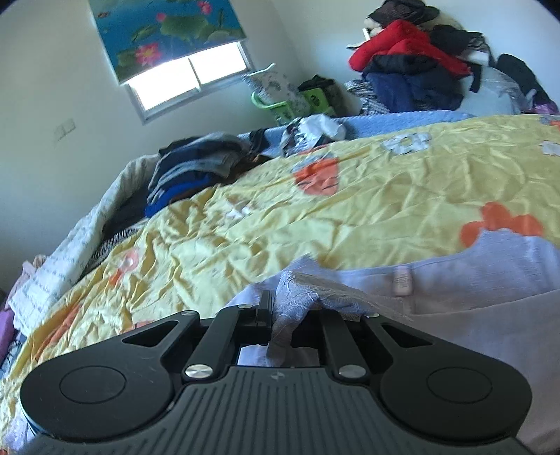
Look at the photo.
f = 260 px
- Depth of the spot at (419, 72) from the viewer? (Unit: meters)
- 0.971 m
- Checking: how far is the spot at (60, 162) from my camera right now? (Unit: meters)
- 1.354 m
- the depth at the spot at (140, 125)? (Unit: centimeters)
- 165.9 cm
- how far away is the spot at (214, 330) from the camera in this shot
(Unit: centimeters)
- 7.6 cm
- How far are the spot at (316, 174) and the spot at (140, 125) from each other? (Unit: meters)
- 1.782 m
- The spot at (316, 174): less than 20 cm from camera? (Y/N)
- N
